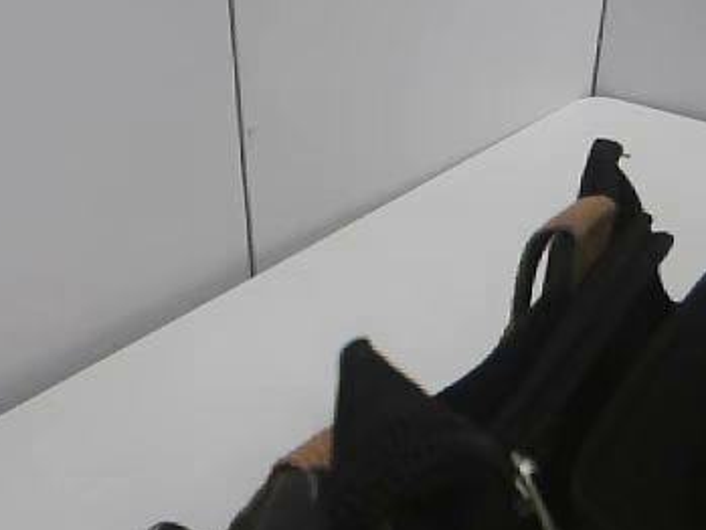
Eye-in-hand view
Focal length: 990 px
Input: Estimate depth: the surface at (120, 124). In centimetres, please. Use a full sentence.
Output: Seen from the camera, the surface at (120, 124) lies at a depth of 53.8 centimeters.
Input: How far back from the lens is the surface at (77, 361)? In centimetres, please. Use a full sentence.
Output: Relative to the camera, the surface at (77, 361) sits at a depth of 57.5 centimeters.
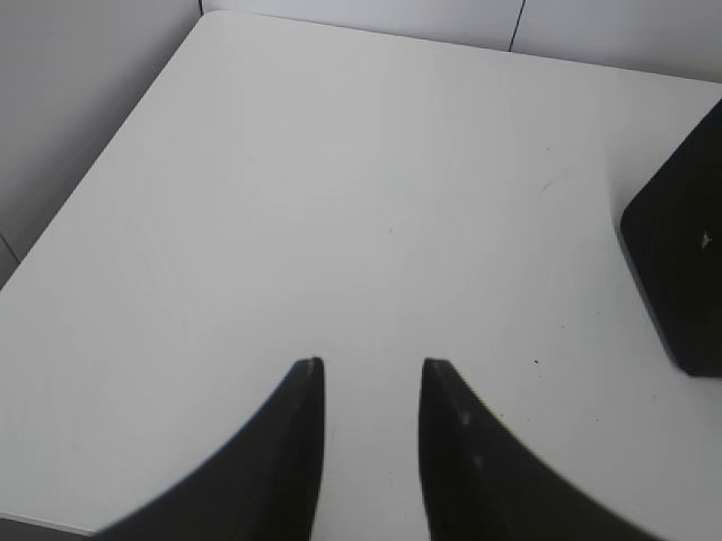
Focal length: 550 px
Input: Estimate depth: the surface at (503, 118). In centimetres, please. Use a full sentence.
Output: Seen from the camera, the surface at (503, 118) lies at a depth of 57.2 centimeters.
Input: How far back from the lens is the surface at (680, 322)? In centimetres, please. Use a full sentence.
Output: Relative to the camera, the surface at (680, 322) sits at a depth of 38.1 centimeters.
